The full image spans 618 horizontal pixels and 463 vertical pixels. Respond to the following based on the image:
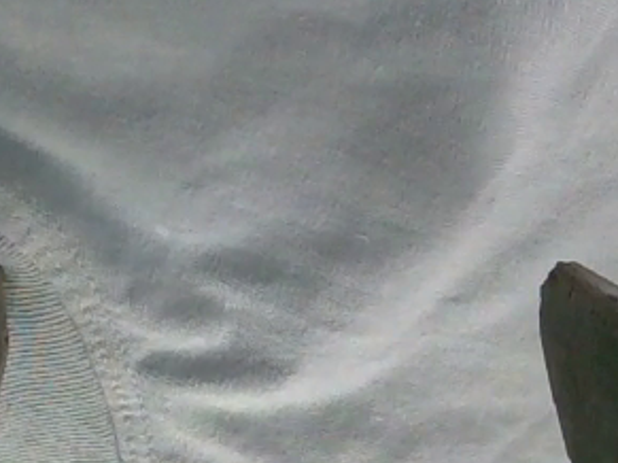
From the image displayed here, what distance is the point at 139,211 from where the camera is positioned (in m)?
0.156

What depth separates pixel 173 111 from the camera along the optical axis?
148mm

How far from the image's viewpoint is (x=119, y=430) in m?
0.177

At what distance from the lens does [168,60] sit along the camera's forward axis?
0.144 m

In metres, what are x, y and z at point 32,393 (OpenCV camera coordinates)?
(-0.050, 0.029, 0.166)

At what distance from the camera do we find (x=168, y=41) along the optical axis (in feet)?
0.467

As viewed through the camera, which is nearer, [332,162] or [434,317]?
[332,162]

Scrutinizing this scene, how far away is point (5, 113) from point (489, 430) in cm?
12.3

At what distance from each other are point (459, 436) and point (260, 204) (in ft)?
0.247

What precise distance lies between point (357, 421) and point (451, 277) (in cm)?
3.7

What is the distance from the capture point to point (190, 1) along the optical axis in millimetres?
140

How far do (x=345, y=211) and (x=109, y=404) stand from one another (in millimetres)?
57

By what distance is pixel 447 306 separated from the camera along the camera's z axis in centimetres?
18.3

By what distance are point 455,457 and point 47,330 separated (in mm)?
95

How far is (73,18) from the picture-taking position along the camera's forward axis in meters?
0.137

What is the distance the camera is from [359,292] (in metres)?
0.176

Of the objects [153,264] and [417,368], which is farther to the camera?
[417,368]

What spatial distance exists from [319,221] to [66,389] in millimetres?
55

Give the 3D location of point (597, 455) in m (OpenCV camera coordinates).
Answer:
(0.038, 0.030, 0.125)

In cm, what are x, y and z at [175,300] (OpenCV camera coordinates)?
(-2.4, 1.2, 16.6)
